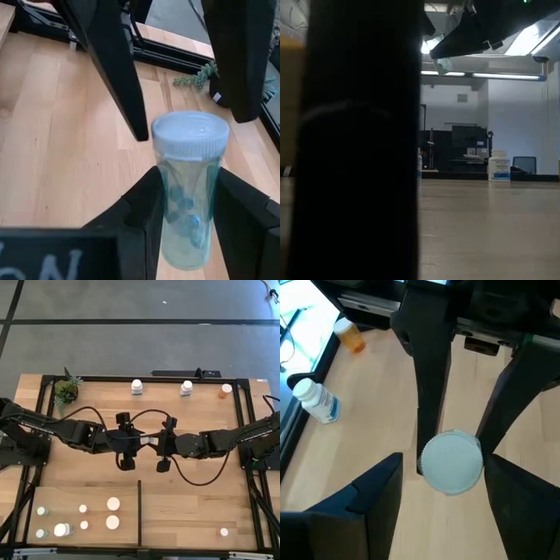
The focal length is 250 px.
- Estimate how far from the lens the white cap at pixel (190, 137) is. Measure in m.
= 0.080
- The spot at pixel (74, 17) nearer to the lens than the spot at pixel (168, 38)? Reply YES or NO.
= YES
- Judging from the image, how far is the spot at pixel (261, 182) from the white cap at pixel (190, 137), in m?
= 0.395
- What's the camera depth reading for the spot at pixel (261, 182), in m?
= 0.416
